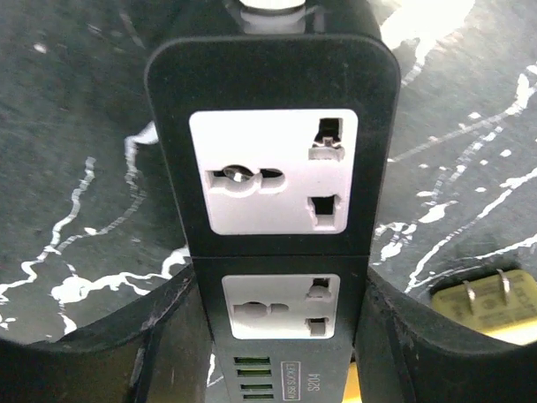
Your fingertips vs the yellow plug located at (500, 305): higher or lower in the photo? Higher.
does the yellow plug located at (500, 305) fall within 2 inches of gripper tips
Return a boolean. False
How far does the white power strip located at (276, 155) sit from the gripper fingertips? 2.9 inches.
